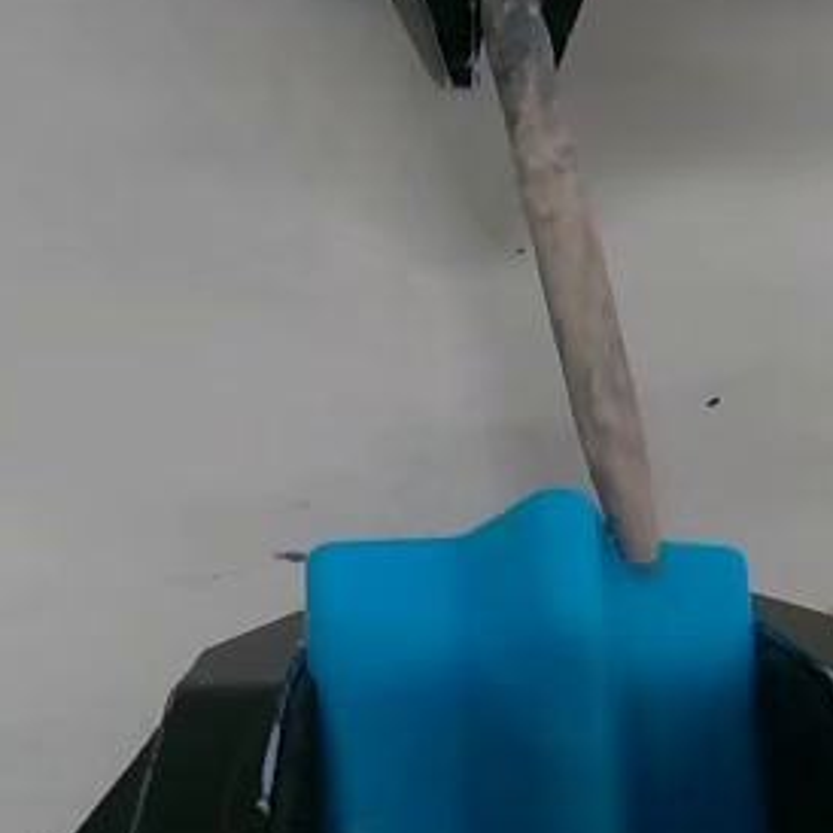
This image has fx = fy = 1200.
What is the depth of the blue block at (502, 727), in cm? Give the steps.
Physical size ~ 2.9 cm
Endpoints: (324, 737), (755, 713)
Size in pixels = sqrt((755 - 324)**2 + (737 - 713)**2) = 432 px
Depth = focal length * physical size / size in pixels = 1200 * 2.9 / 432 = 8.1 cm
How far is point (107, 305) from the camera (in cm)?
11.2
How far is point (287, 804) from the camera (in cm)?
7.1
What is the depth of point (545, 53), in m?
0.088
